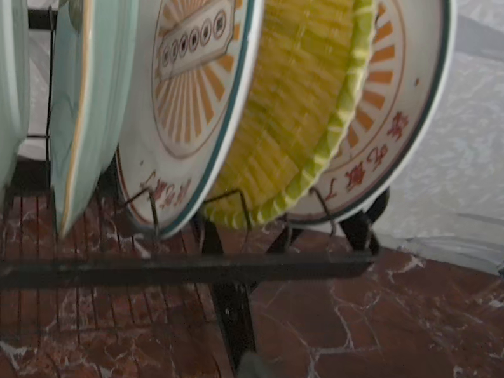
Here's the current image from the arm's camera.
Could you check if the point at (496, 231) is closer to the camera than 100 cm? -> Yes.
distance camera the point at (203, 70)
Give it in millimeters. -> 212 mm.
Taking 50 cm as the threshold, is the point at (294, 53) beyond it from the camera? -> No.
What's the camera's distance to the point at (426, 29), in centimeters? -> 21.7 cm.
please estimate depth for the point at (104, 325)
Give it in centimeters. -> 41.9 cm.
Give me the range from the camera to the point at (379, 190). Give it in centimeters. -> 22.8 cm.
